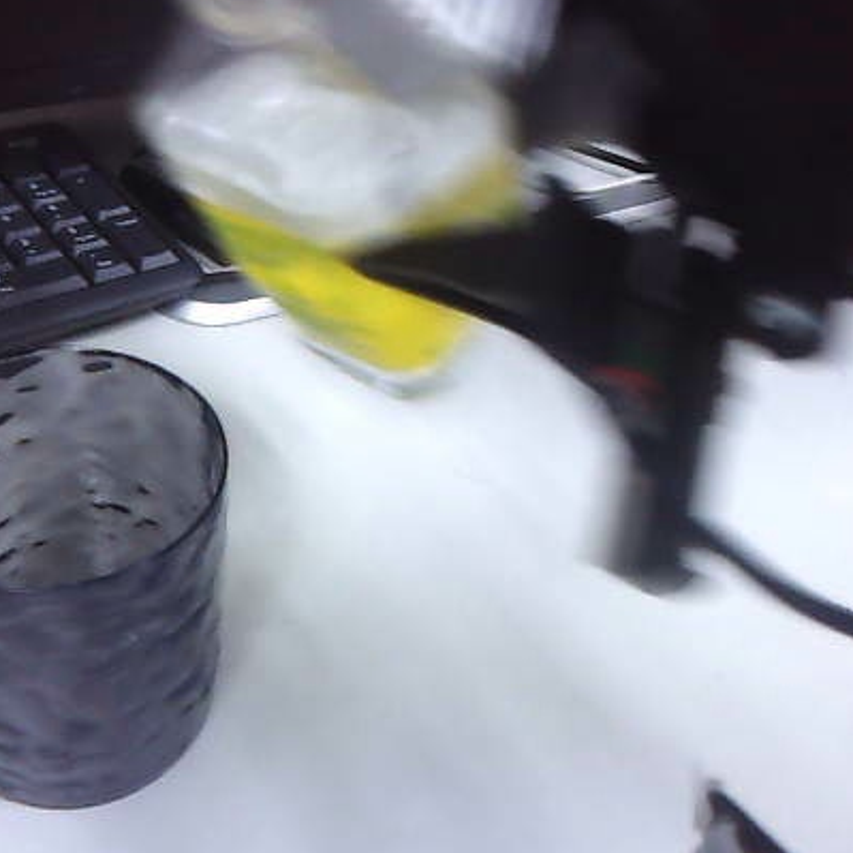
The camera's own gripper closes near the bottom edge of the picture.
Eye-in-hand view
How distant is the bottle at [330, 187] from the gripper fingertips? 5.3 in
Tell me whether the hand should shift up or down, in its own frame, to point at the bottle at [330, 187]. up
